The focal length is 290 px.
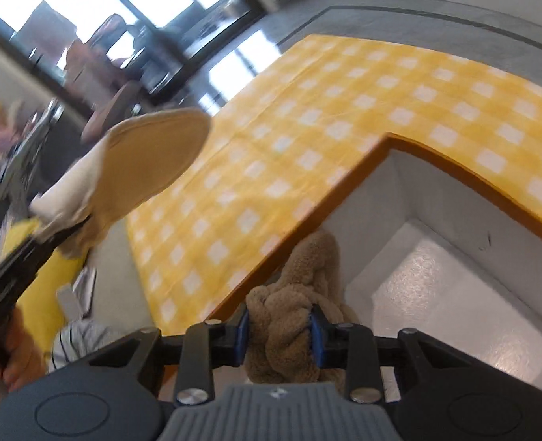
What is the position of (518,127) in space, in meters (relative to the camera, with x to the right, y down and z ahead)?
(0.260, -0.105, 0.219)

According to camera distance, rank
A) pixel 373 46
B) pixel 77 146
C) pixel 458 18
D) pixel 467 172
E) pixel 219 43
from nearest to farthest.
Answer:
pixel 467 172 < pixel 373 46 < pixel 458 18 < pixel 77 146 < pixel 219 43

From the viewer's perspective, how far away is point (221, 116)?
1.726ft

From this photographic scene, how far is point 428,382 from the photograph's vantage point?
0.054m

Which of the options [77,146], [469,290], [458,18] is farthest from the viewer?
[77,146]

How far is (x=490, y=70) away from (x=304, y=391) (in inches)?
16.45

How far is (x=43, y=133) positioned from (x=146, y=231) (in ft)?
5.898

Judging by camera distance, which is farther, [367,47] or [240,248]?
[367,47]

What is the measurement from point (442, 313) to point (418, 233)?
0.243 feet

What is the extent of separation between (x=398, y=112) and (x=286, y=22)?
186.7 centimetres

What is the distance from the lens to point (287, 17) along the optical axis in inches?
69.38

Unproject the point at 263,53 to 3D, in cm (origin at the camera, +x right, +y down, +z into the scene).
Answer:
(-5.2, -100.8, 158.0)

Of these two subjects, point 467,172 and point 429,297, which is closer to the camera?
point 467,172

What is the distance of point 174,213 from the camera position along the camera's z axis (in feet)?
1.471

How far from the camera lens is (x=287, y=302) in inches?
4.47

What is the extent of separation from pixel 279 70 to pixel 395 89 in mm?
255

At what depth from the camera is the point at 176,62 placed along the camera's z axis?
1.956 metres

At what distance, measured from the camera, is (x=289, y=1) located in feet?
6.388

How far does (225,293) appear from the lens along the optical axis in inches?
12.43

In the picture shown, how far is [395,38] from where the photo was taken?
3.402 ft

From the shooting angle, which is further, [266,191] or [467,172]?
[266,191]

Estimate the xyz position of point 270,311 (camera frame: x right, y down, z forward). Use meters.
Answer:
(0.000, 0.036, 0.114)

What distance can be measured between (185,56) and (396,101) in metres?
2.180
